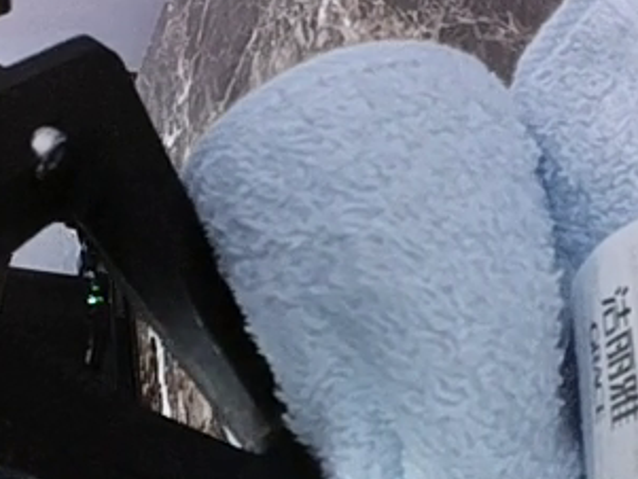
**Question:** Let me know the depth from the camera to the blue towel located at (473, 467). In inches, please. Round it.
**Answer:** 3 in.

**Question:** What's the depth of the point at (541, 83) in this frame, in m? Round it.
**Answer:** 0.10 m.

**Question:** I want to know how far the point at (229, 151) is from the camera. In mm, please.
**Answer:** 85 mm.

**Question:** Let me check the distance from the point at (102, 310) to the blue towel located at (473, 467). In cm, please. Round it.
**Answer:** 32 cm.

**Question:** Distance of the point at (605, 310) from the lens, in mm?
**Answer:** 77 mm.

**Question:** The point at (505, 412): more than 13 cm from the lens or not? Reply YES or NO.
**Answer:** NO.

